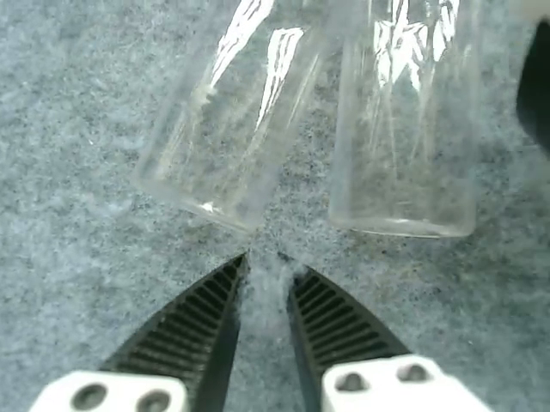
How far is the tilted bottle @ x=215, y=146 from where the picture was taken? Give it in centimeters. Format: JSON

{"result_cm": 14.3}

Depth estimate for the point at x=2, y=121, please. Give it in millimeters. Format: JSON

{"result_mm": 152}

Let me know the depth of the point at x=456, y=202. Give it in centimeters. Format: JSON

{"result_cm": 13.3}

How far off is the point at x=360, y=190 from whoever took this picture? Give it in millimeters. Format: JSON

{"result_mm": 137}

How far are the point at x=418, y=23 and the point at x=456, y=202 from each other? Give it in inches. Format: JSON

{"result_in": 2.6}

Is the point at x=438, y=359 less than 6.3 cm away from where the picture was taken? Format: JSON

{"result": false}

